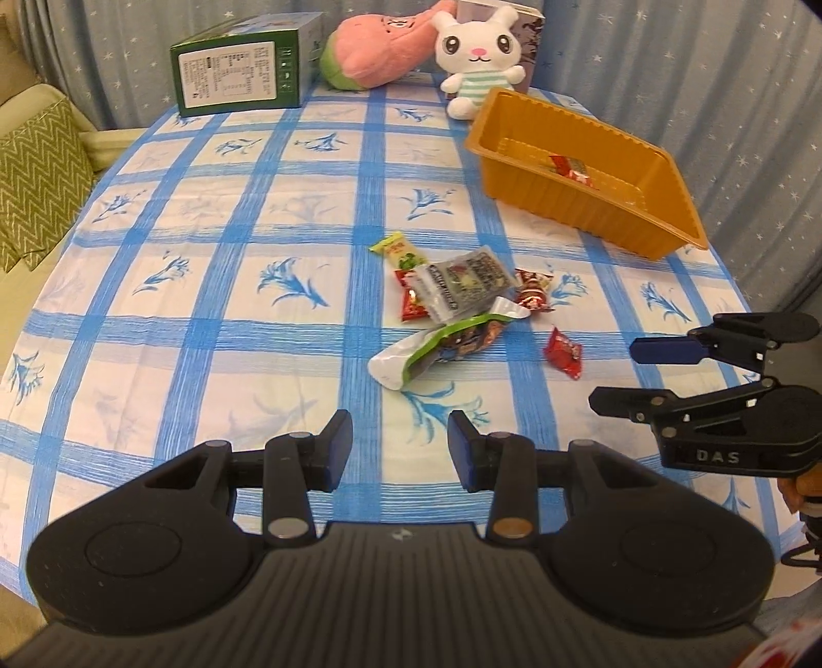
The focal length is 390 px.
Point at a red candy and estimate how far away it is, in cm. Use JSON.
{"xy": [565, 354], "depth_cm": 25.9}
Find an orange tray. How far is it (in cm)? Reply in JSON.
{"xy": [591, 215], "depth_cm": 34.2}
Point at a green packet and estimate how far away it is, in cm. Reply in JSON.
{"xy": [442, 349], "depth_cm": 23.8}
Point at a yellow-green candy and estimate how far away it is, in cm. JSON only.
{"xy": [398, 248], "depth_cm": 31.0}
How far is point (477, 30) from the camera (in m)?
0.41
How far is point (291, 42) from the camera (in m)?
0.40
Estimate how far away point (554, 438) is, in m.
0.24
